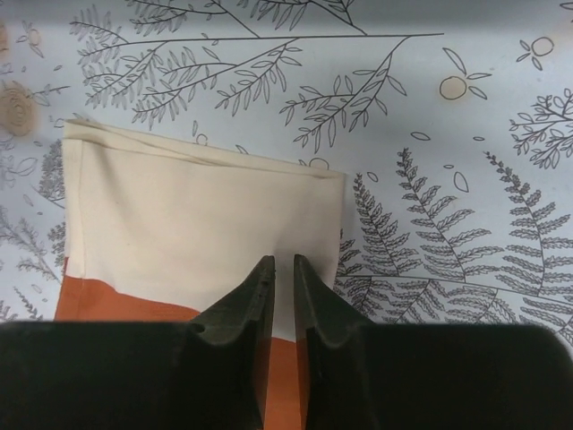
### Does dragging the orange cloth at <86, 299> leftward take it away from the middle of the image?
yes

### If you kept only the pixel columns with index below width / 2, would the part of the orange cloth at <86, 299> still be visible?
yes

